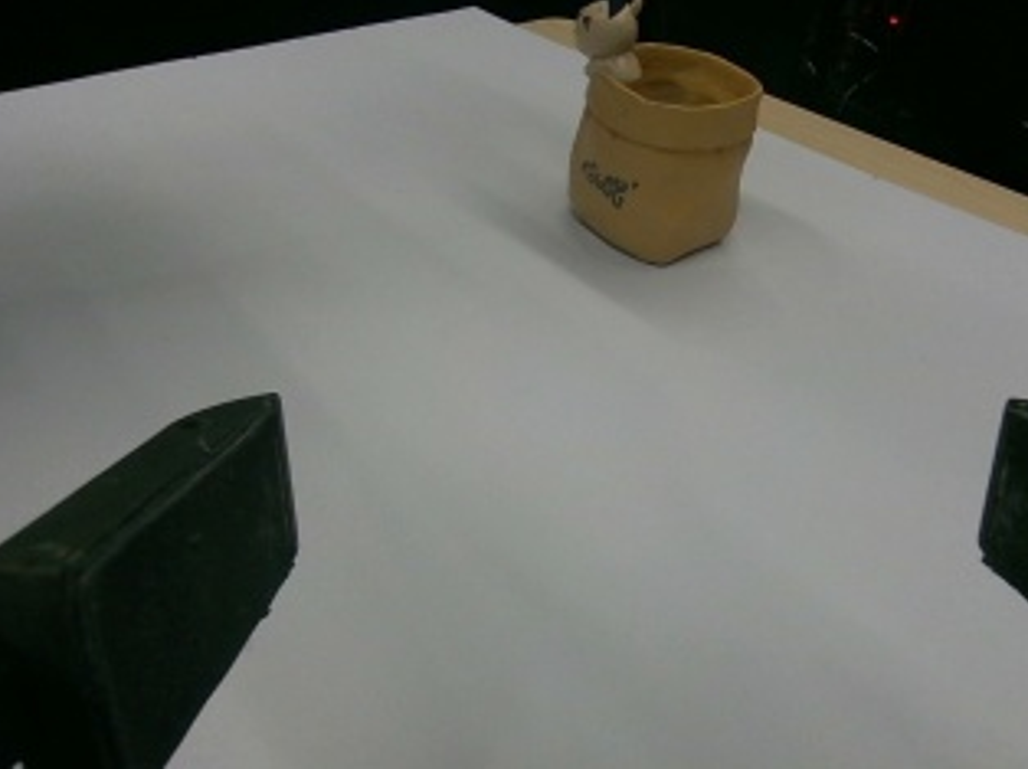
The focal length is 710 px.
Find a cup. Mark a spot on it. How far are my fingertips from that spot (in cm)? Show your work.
Where the fingertips would meet: pixel (630, 430), depth ≈ 11.2 cm
Cup: pixel (662, 145), depth ≈ 29.3 cm
Ahead = object depth - fingertip depth = 29.3 - 11.2 = 18.1 cm
Right of the fingertips ≈ 2.8 cm
Down from the fingertips ≈ -10.4 cm
Distance = √(ahead² + right² + down²) = √(18.1² + 2.8² + (-10.4)²) = 21.1 cm
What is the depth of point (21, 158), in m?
0.383
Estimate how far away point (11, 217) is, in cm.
34.0
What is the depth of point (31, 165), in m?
0.378
